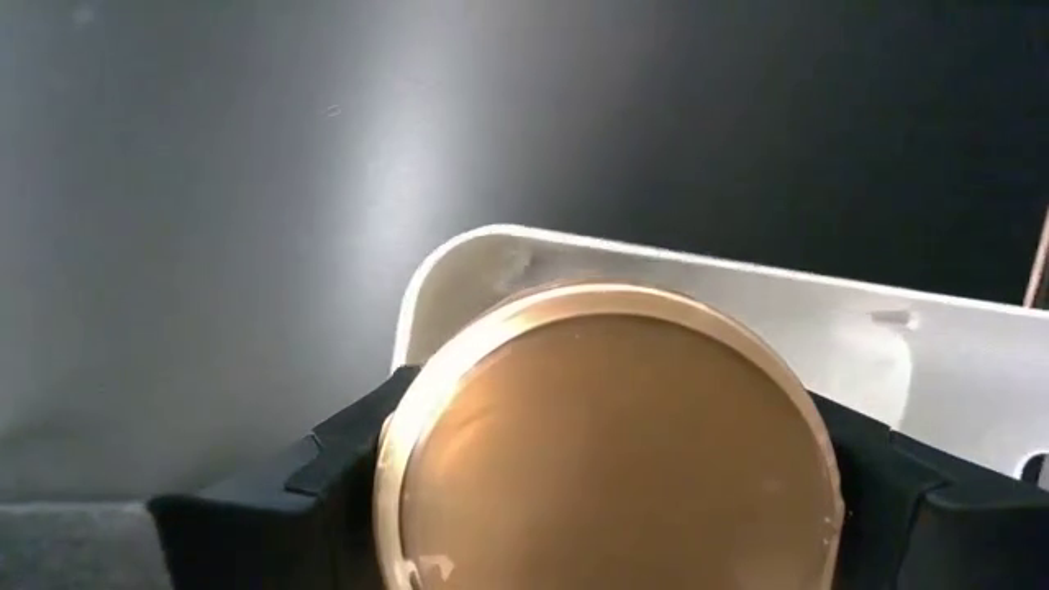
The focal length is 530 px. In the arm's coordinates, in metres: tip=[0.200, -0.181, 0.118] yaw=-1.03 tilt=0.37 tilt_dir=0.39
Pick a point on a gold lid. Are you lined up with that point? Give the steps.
Gold lid: pixel (607, 428)
Spot straight below the gripper: (578, 392)
Error right in the picture ≈ -0.003 m
Error up in the picture ≈ 0.002 m
Picture right, in the arm's axes = (cos(yaw), sin(yaw)) = (cos(-1.03), sin(-1.03)) = (0.515, -0.857)
Picture up, in the arm's axes = (-sin(yaw), cos(yaw)) = (0.857, 0.515)
Move = error right * picture right + error up * picture up = -0.003 * (0.515, -0.857) + 0.002 * (0.857, 0.515) = (0.000, 0.004) m
New position = tip + move = (0.200, -0.181) + (0.000, 0.004) = (0.200, -0.177) m
Length of the move = sqrt(0.000^2 + 0.004^2) = 0.004 m
Lined up (within 0.02 m)? 0.004 < 0.02, so yes
